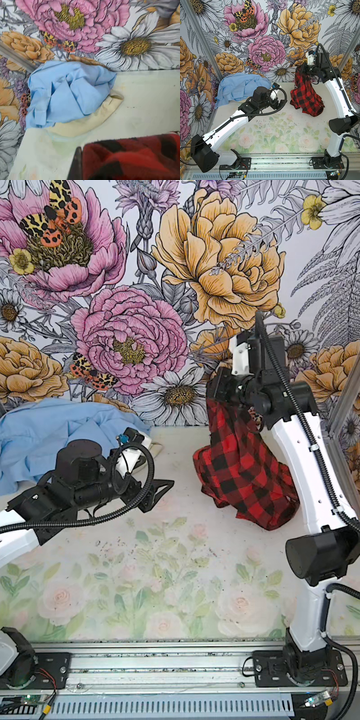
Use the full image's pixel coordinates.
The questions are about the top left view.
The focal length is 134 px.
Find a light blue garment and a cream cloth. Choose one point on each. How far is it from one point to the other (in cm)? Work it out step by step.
Light blue garment: at (70, 93), depth ≈ 55.2 cm
Cream cloth: at (86, 122), depth ≈ 52.8 cm
Gap across the image ≈ 12.2 cm
Depth gap = 55.2 - 52.8 = 2.4 cm
Total distance = √(gap across the image² + depth gap²) = √(12.2² + 2.4²) = 12.4 cm
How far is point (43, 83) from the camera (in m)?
0.724
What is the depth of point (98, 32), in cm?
42.9
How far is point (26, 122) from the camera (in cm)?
64.2
